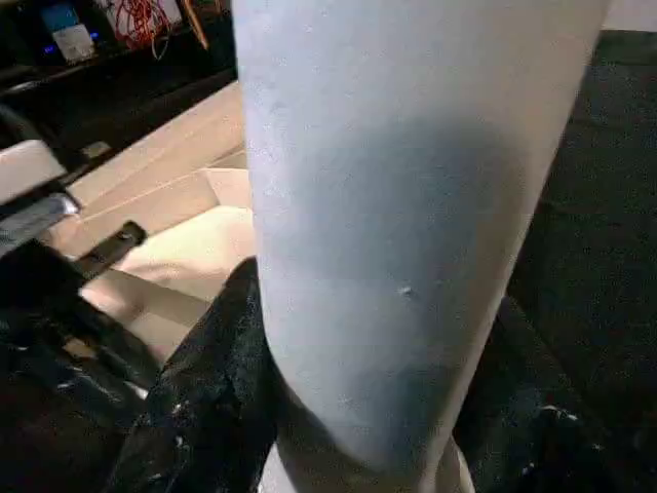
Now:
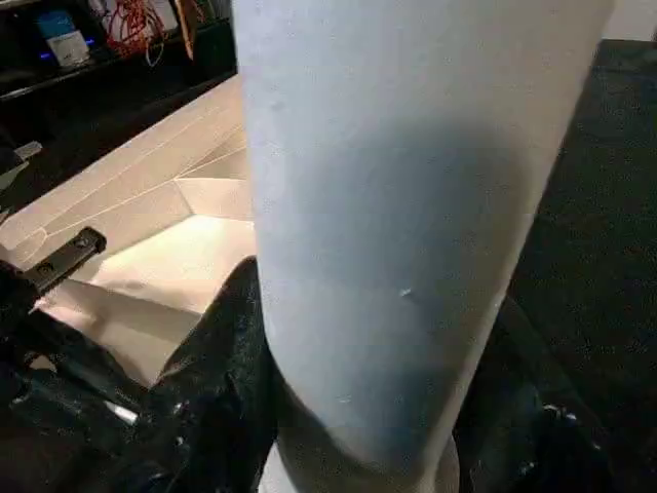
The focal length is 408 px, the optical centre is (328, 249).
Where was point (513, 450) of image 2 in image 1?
on the gripper
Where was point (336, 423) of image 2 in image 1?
moved
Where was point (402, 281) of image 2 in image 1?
moved
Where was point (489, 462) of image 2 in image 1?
on the gripper
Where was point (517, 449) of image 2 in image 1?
on the gripper
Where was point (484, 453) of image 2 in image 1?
on the gripper
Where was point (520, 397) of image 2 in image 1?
on the gripper
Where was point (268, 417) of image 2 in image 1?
on the gripper
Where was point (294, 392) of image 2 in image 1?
on the gripper
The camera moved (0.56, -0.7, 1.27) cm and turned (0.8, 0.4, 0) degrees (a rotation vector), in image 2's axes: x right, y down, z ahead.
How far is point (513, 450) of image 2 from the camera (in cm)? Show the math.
In image 1: it moves with the camera, so can't triangulate
Depth ~ 6.7 cm
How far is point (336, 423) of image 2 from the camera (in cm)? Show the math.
In image 1: it moved, so can't triangulate
Depth ~ 6.9 cm
